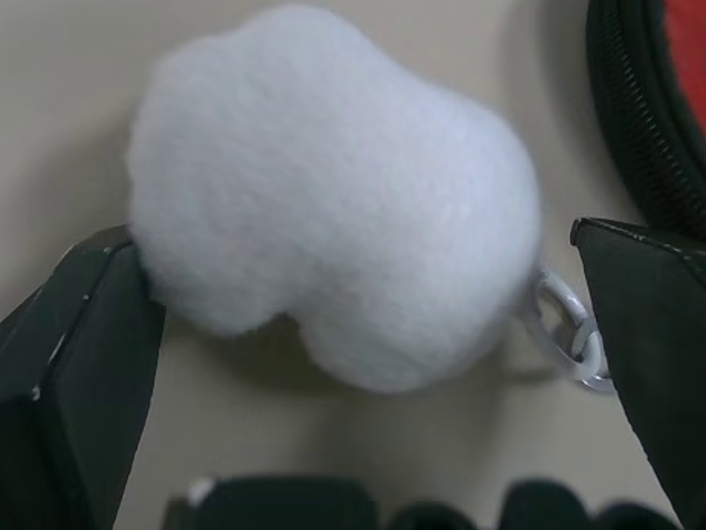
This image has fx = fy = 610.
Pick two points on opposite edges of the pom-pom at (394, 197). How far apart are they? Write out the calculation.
Real span ≈ 4.5 cm
Edge pixels: (329, 373), (436, 84)
Span in pixels = √((436 - 329)² + (373 - 84)²) = 308 px
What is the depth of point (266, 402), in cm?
9.9
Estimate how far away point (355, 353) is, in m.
0.08
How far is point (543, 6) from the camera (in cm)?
15.5
